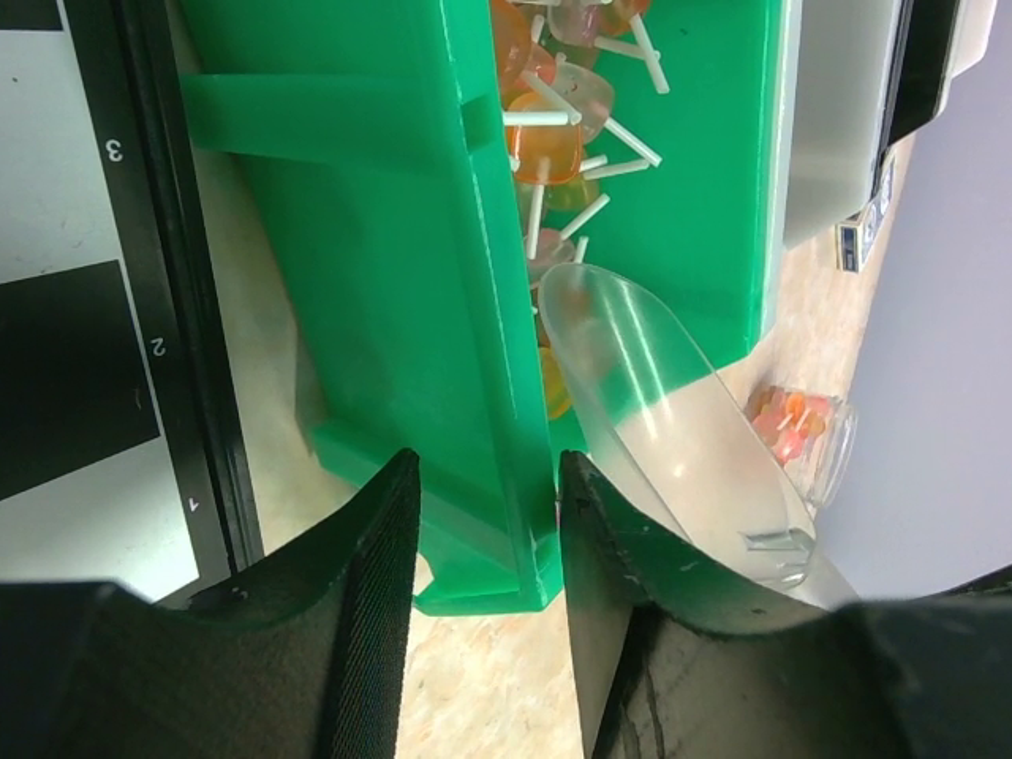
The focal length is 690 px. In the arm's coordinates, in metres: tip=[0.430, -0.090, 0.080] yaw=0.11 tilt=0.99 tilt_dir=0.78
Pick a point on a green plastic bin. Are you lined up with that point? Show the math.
Green plastic bin: at (342, 94)
Where the gripper would land, going straight down: (358, 419)
Error right in the image ≈ -0.033 m
Error up in the image ≈ 0.073 m
Image right, in the arm's axes = (cos(yaw), sin(yaw)) = (cos(0.11), sin(0.11)) = (0.994, 0.110)
Image up, in the arm's axes = (-sin(yaw), cos(yaw)) = (-0.110, 0.994)
Move = error right × image right + error up × image up = -0.033 × (0.994, 0.110) + 0.073 × (-0.110, 0.994) = (-0.041, 0.069) m
Goal = tip + move = (0.430, -0.090) + (-0.041, 0.069) = (0.389, -0.021) m
Length of the move = √((-0.041)² + 0.069²) = 0.080 m
Lined up (within 0.02 m)? 0.080 ≥ 0.02, so no
